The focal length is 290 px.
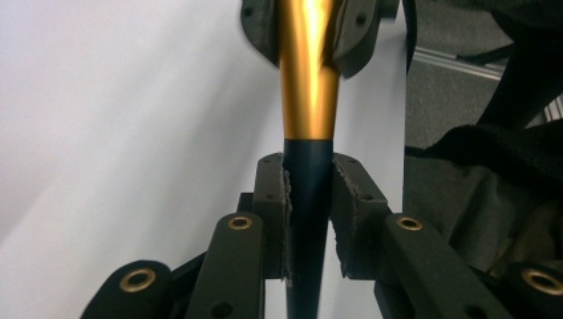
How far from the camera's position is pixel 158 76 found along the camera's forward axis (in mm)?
259

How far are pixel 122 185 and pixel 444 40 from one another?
5.399 ft

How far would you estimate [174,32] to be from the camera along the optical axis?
0.290m

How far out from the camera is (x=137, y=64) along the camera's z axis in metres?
0.265

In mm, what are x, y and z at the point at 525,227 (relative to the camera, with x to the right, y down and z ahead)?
(242, 68, 284)

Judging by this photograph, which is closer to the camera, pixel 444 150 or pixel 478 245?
pixel 478 245

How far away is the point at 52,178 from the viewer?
0.204 m

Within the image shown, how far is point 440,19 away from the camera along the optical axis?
1513 millimetres

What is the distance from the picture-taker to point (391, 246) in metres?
0.068

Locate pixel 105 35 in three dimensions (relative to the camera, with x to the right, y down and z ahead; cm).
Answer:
(-17.3, -12.2, 28.1)

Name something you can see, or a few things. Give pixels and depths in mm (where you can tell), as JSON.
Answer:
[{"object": "makeup brush", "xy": [308, 79]}, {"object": "dark handle", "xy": [307, 200], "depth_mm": 96}]

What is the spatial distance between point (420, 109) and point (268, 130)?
3.698 ft

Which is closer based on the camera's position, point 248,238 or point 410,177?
point 248,238

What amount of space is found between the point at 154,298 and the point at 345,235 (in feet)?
0.171

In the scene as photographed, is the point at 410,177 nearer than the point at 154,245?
No

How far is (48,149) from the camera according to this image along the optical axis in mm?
216

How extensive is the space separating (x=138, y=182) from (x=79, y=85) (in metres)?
0.115

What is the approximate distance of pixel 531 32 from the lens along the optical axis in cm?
32.1
